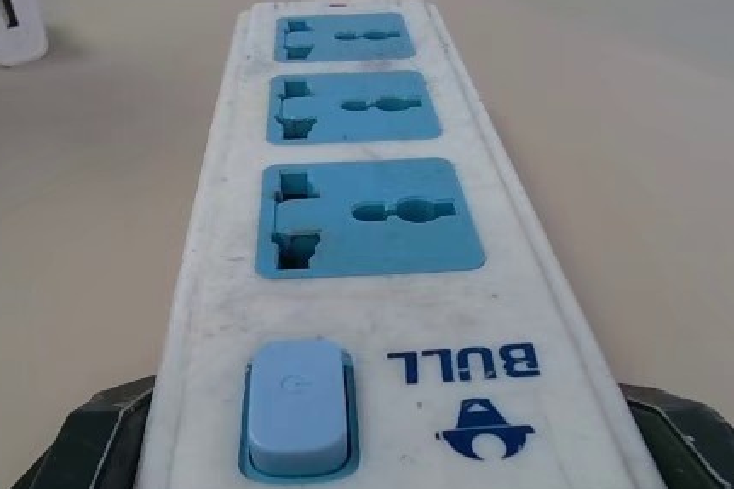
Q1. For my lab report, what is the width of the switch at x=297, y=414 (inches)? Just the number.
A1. 0.4

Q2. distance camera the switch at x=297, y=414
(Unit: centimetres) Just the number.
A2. 6.9

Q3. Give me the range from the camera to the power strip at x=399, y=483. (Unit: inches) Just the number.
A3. 2.6

